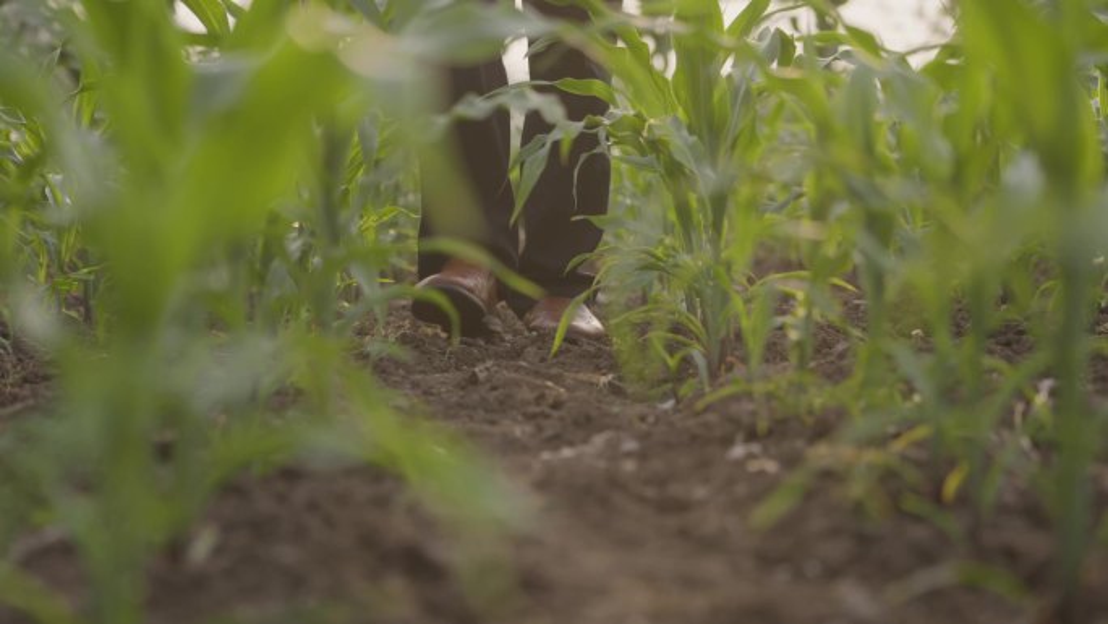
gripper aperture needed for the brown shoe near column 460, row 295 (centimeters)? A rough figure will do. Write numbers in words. eleven centimetres
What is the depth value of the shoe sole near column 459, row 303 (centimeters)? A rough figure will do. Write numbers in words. two hundred nineteen centimetres
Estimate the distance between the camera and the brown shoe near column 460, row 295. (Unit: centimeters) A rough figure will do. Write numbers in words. two hundred nineteen centimetres
